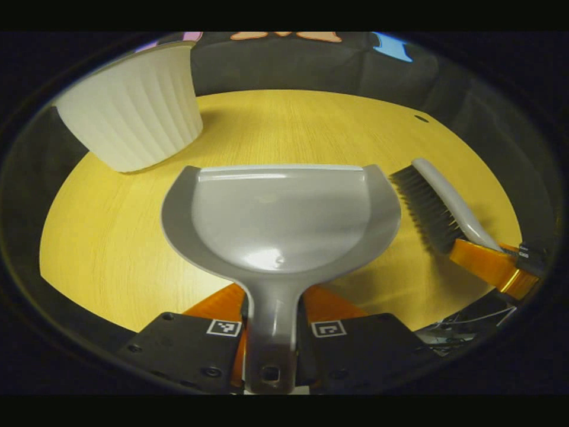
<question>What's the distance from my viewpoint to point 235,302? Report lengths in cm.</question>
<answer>About 9.6 centimetres.</answer>
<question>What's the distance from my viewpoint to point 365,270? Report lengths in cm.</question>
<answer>About 13.8 centimetres.</answer>
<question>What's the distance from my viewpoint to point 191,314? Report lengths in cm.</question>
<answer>About 7.8 centimetres.</answer>
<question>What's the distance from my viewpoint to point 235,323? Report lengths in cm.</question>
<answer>About 7.1 centimetres.</answer>
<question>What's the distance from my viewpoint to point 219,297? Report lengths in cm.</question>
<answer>About 10.0 centimetres.</answer>
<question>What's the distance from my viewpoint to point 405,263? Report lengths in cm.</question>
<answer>About 13.8 centimetres.</answer>
